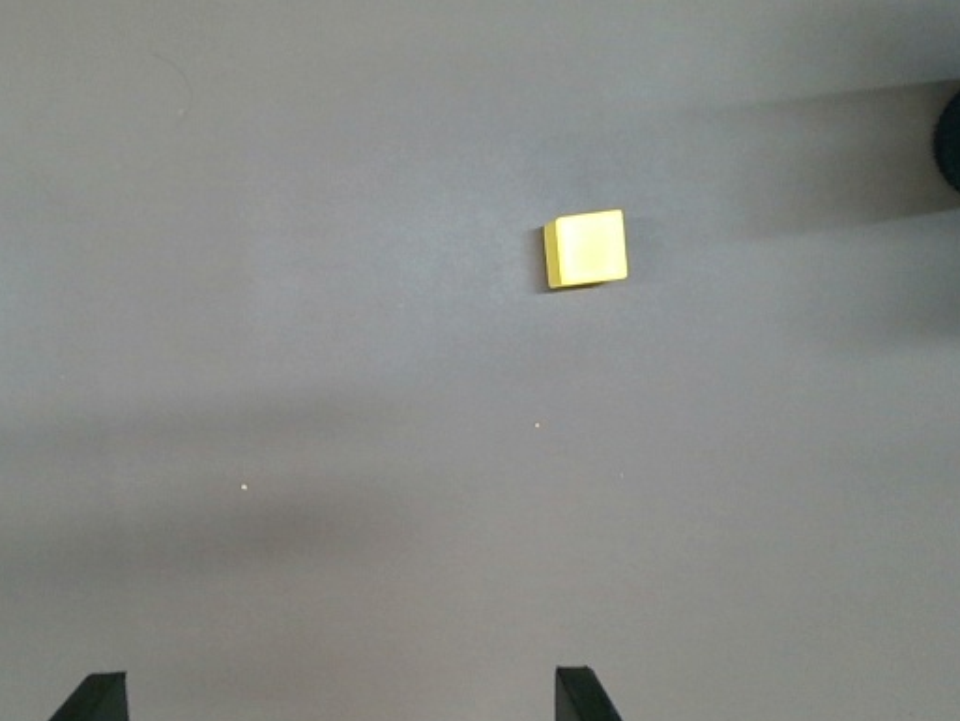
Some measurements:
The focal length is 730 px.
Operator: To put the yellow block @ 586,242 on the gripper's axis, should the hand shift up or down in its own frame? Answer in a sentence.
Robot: In gripper coordinates, pointing straight at the yellow block @ 586,242 requires the gripper to move up.
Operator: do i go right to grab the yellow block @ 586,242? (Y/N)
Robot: Y
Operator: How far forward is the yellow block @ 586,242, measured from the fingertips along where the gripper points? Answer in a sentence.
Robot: Along where the gripper points, the separation between its tips and the yellow block @ 586,242 is 38.0 centimetres.
